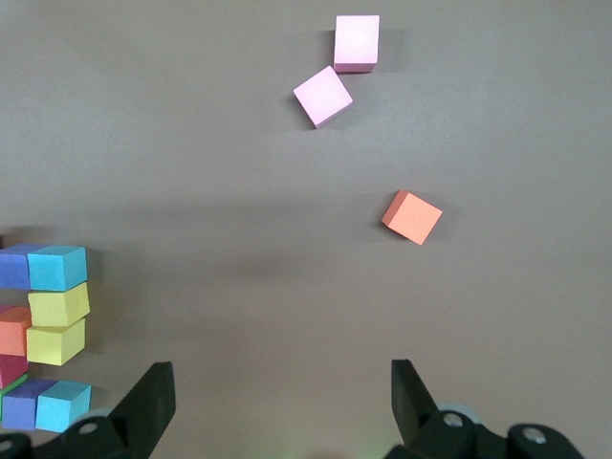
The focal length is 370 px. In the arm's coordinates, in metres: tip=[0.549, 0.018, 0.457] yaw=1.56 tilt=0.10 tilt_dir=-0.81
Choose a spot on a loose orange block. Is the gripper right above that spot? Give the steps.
Loose orange block: pixel (411, 217)
Spot straight below the gripper: (318, 215)
Offset right in the image ≈ 0.139 m
Offset up in the image ≈ 0.006 m
Image right, in the arm's axes = (cos(yaw), sin(yaw)) = (cos(1.56), sin(1.56)) = (0.011, 1.000)
Image up, in the arm's axes = (-sin(yaw), cos(yaw)) = (-1.000, 0.011)
Move = offset right * image right + offset up * image up = 0.139 * (0.011, 1.000) + 0.006 * (-1.000, 0.011) = (-0.004, 0.139) m
Target = tip + move = (0.549, 0.018) + (-0.004, 0.139) = (0.545, 0.157) m
Distance to move = sqrt((-0.004)^2 + 0.139^2) = 0.139 m
Lined up (within 0.02 m)? 0.139 >= 0.02, so no
